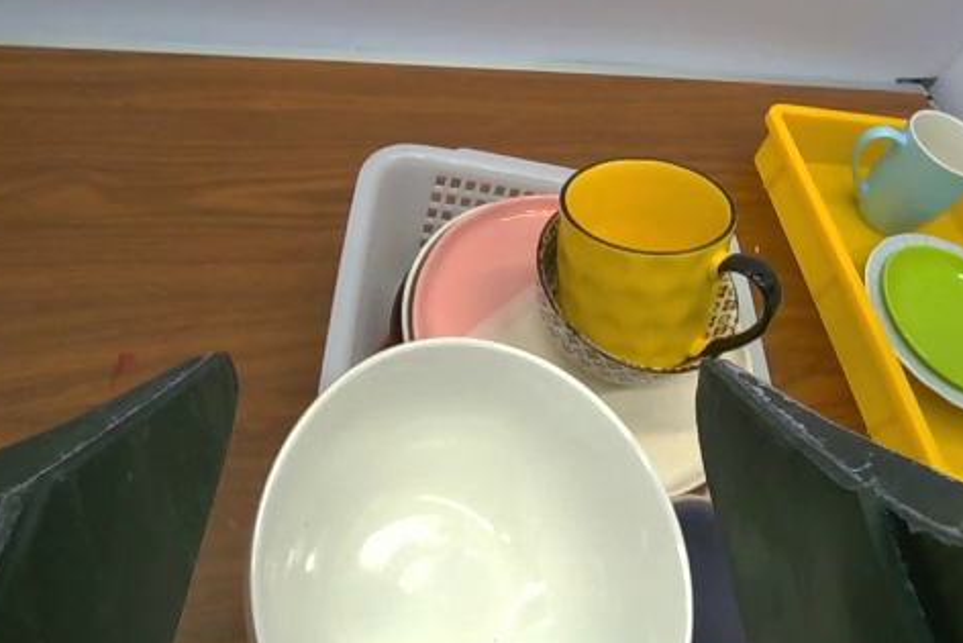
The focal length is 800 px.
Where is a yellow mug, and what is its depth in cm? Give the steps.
Pixel: (645, 258)
Edges: (558, 264), (766, 264)
Apparent size = 766 - 558 = 208 px
Physical size: about 10.0 cm
Depth = focal length * physical size / apparent size = 800 * 10.0 / 208 = 38.5 cm
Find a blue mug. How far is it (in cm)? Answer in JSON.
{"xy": [935, 160], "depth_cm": 68.3}
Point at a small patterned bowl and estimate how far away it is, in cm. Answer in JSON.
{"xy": [586, 354], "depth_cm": 39.9}
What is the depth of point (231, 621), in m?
0.43
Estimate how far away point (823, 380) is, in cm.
63.9
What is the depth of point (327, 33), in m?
0.73
